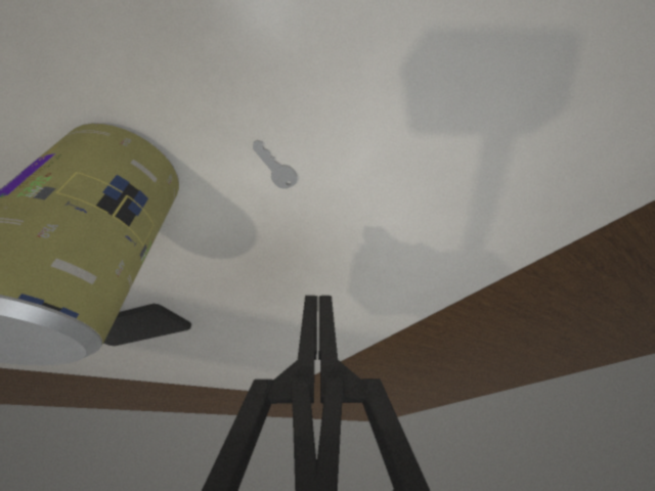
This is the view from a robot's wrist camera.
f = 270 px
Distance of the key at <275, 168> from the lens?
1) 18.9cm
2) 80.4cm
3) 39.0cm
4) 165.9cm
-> 1
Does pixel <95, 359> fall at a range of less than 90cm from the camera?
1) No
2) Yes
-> 2
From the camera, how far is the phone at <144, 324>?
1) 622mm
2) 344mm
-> 2
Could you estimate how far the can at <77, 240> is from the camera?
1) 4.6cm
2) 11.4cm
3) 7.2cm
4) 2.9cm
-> 2
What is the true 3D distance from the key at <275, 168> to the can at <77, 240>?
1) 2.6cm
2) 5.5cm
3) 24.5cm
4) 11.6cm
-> 4
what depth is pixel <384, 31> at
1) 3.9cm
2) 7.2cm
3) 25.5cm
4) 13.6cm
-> 4
